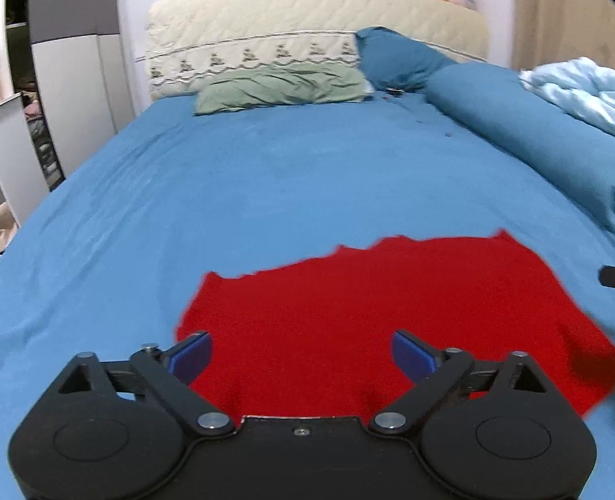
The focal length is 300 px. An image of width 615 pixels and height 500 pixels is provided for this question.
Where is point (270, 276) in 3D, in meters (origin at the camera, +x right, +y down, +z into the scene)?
(-0.039, 0.029, 0.317)

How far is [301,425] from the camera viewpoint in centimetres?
5.9

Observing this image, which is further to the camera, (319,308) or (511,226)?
(511,226)

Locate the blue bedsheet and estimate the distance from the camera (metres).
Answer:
[265, 187], 0.476 metres

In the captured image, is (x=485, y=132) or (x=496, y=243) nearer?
(x=496, y=243)

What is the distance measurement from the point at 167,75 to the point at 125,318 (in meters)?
1.354

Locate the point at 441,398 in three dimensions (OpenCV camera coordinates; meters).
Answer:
(0.037, 0.039, 0.067)

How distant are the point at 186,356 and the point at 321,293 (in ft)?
0.653

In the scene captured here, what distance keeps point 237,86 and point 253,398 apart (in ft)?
3.387

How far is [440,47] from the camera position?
1174mm

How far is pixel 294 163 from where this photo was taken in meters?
0.552

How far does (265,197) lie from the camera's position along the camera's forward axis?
45.2cm

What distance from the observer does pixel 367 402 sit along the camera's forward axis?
208mm

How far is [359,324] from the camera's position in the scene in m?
0.267

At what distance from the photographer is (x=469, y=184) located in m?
0.490

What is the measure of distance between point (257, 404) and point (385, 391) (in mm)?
102

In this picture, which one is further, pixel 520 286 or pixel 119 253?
pixel 119 253

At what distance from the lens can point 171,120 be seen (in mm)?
863
